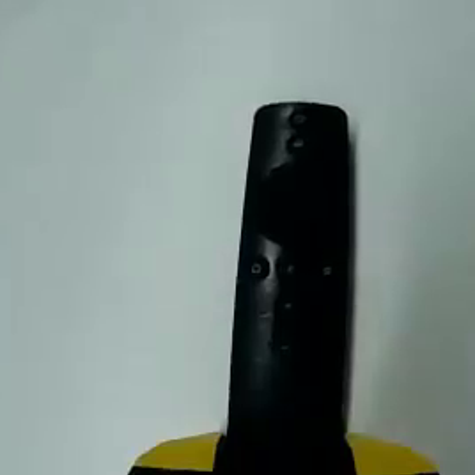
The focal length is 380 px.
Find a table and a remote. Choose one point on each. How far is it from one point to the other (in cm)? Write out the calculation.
Table: at (22, 256), depth ~ 14.5 cm
Remote: at (289, 300), depth ~ 11.4 cm
Offset across the image ~ 12.7 cm
Depth offset = 14.5 - 11.4 = 3.1 cm
Straight-line distance = sqrt(offset across the image**2 + depth offset**2) = sqrt(12.7**2 + 3.1**2) = 13.1 cm
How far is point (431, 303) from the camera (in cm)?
13.1
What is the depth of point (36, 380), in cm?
13.1
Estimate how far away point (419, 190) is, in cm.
14.2
